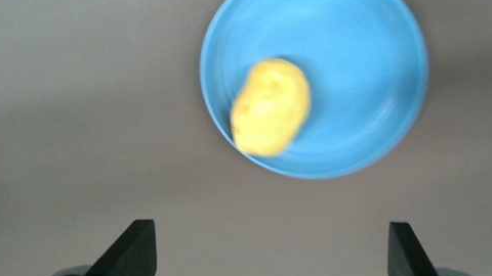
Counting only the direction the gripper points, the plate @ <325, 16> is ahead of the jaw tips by twenty-one centimetres.
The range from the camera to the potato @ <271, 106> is thirty-three centimetres.
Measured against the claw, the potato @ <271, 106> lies left.
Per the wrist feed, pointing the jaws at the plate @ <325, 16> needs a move up.
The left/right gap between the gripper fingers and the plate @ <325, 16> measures three centimetres to the right.
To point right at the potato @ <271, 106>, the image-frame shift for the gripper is up.
